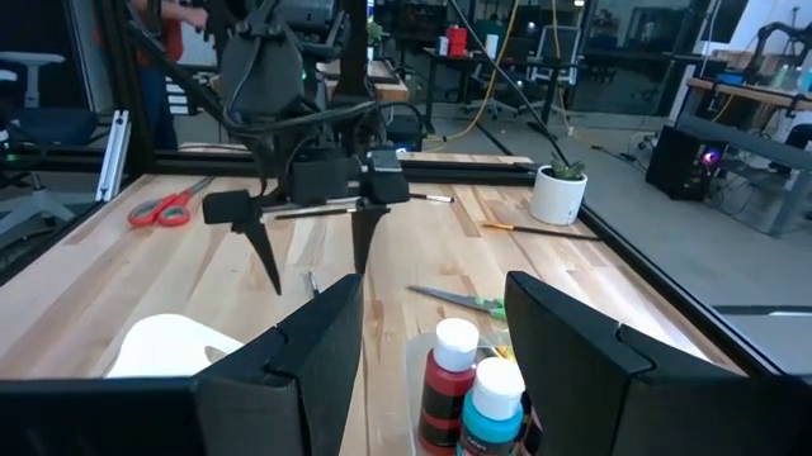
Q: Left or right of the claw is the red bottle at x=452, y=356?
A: Right.
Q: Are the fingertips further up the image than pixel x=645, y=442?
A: Yes.
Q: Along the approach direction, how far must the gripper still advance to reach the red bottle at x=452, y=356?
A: Around 10.7 cm forward.
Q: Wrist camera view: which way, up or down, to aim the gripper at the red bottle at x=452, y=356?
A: It's down.
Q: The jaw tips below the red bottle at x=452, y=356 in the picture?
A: No.
